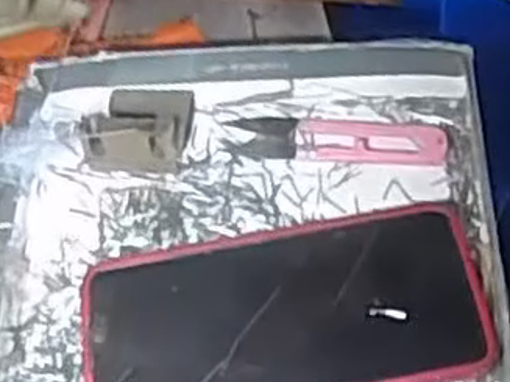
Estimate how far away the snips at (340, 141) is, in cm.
49.6
